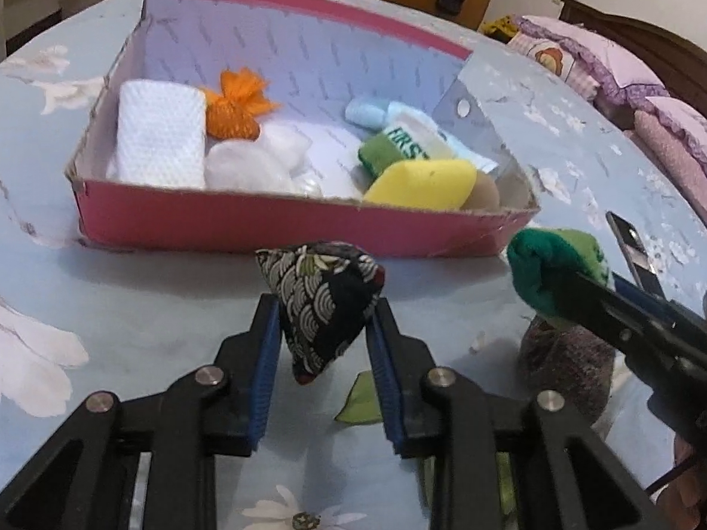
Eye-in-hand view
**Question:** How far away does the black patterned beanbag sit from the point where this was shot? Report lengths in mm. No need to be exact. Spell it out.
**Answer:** one hundred six millimetres

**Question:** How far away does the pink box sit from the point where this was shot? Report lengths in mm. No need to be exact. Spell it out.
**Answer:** two hundred seventy-seven millimetres

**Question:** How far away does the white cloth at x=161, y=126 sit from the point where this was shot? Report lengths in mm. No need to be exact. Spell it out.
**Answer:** one hundred seventy-two millimetres

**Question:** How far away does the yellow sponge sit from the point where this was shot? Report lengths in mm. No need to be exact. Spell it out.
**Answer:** one hundred eighty-eight millimetres

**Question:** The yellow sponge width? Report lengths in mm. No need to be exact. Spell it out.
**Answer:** twenty-six millimetres

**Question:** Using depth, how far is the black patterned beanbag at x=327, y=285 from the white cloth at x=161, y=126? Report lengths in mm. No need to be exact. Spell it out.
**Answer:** one hundred twenty-six millimetres

